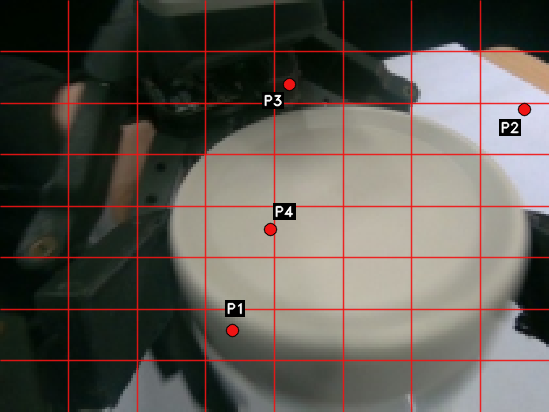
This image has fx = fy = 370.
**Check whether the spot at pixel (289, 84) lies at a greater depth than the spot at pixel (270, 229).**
yes

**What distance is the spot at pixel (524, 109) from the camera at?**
Roughly 38.6 centimetres.

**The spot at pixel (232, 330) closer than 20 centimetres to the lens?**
yes

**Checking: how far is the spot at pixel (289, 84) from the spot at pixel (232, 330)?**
My estimate is 8.5 centimetres.

